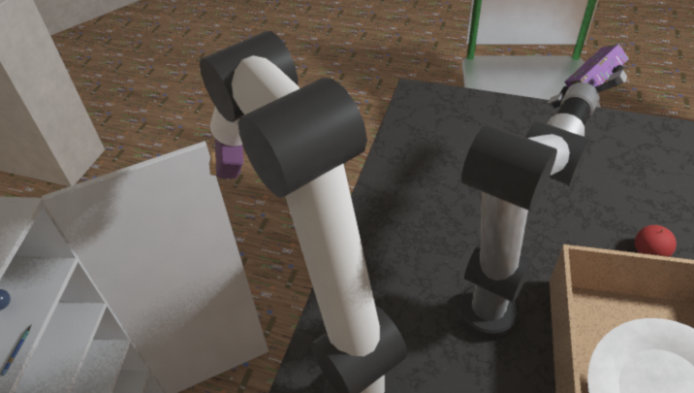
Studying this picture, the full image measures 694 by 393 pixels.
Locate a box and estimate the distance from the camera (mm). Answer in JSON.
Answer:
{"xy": [598, 66], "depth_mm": 1061}

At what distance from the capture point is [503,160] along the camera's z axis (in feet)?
2.192

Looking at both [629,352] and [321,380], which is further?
[321,380]

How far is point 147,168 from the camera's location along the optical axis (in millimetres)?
1159

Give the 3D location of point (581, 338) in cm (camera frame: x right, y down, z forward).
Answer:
(42.9, 25.9, 105.9)

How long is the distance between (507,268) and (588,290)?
319 mm

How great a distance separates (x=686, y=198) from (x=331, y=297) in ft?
3.107

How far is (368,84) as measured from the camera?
2797 millimetres

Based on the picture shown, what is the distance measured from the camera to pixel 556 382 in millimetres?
997

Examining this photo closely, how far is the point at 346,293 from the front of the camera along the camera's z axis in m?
0.739

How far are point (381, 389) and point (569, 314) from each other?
337mm

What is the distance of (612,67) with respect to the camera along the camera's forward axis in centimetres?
107.0

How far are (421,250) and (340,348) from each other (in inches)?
17.44

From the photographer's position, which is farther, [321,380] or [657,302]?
[657,302]

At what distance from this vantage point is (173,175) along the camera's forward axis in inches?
47.24

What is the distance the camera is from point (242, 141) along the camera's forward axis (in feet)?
2.125

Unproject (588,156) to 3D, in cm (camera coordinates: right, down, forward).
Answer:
(58.0, -9.6, 137.7)
